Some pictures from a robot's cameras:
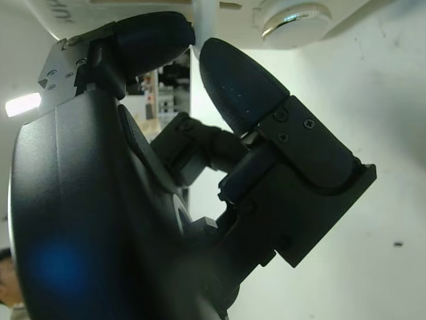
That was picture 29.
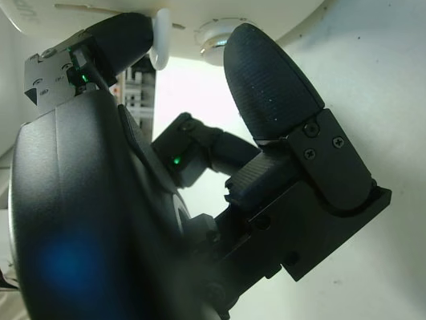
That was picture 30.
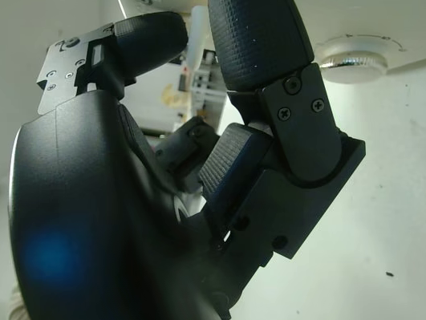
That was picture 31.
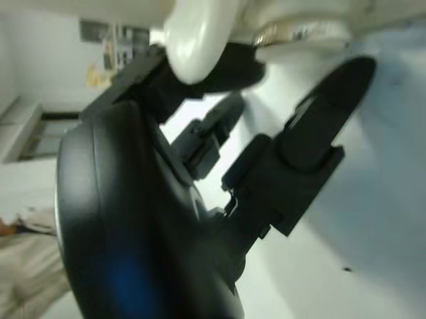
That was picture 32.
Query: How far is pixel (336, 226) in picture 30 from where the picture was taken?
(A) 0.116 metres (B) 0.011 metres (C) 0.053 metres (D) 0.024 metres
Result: C
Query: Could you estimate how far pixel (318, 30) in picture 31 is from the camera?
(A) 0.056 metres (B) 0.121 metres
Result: B
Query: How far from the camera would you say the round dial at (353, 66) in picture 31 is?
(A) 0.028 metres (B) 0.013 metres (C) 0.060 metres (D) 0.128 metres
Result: D
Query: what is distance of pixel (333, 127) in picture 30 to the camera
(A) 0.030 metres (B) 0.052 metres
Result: B
